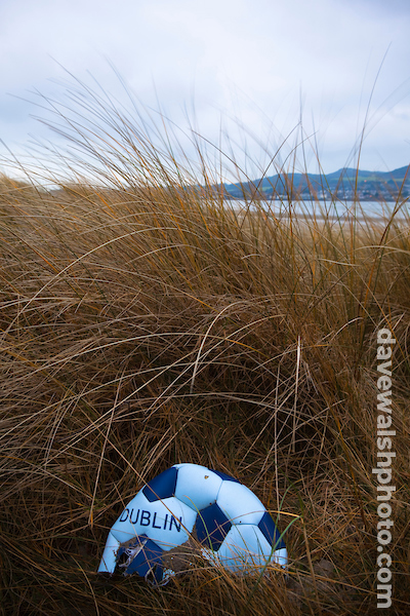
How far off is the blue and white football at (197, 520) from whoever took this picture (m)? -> 0.648
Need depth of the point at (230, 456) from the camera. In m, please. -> 0.769
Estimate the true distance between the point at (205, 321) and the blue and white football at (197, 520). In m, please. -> 0.287
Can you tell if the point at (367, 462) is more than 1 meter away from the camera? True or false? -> false
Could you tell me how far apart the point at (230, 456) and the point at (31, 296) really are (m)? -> 0.418
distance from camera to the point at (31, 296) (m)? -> 0.866
